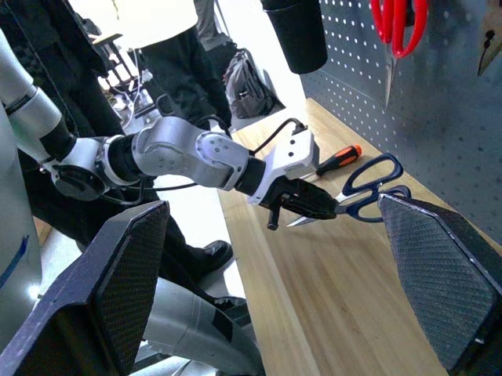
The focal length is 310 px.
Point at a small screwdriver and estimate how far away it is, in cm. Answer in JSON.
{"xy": [351, 153], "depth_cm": 52.4}
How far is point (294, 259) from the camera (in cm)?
41.5
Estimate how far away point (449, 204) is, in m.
0.398
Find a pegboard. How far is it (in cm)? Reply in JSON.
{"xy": [440, 124], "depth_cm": 34.9}
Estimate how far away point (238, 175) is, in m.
0.373
